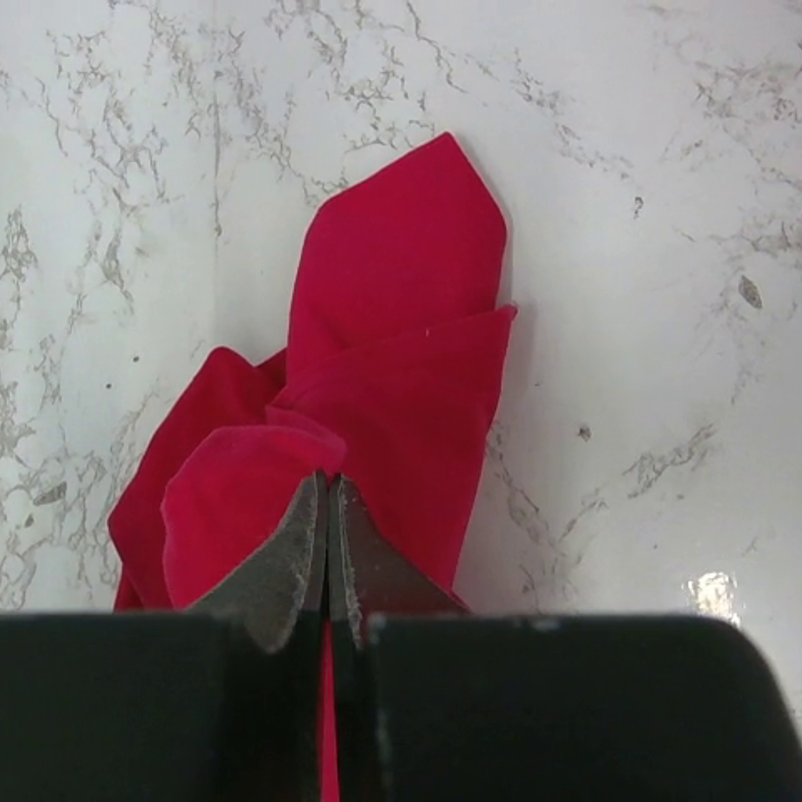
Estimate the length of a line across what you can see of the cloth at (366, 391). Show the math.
Real span ~ 12.9 cm
Endpoints: (212, 354), (489, 422)
Span in pixels = sqrt((489 - 212)**2 + (422 - 354)**2) = 285 px
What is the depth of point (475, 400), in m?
0.269
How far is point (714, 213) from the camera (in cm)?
25.5
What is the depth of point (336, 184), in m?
0.324
